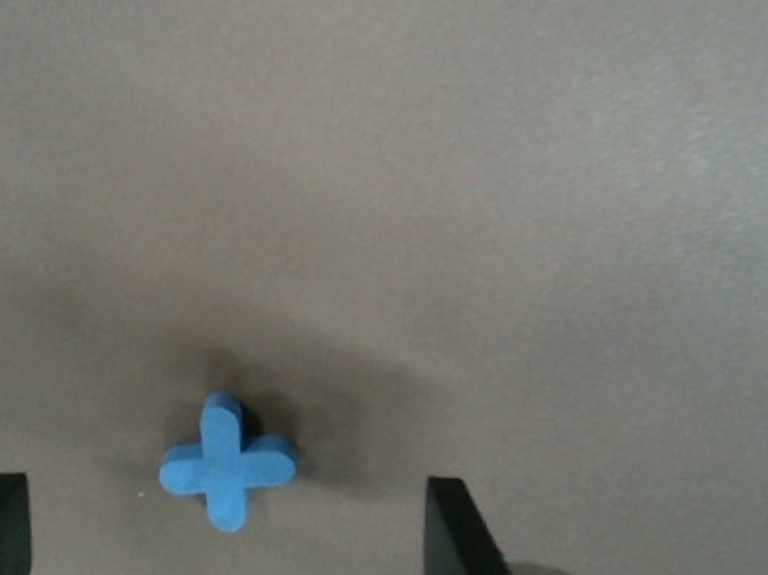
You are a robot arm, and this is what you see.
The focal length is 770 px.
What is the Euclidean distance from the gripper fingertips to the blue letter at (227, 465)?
14 millimeters
